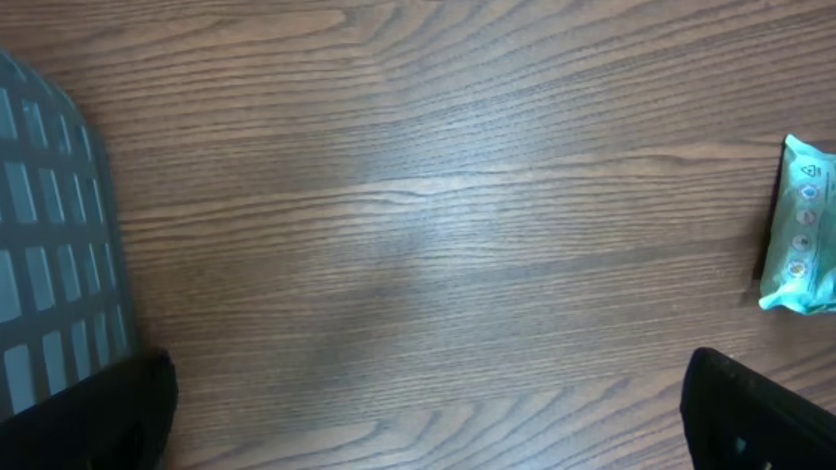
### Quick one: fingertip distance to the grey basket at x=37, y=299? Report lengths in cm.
18.9 centimeters

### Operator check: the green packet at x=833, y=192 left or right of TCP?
Right

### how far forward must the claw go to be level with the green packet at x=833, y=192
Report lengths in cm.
25.0 centimeters

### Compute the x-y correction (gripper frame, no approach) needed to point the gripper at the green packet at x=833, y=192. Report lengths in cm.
Right by 30.5 centimeters and down by 7.6 centimeters

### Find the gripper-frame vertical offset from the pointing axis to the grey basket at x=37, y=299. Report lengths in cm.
Down by 5.1 centimeters

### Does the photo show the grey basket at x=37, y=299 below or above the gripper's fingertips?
Above

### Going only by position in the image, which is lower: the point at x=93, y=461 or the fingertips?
The point at x=93, y=461

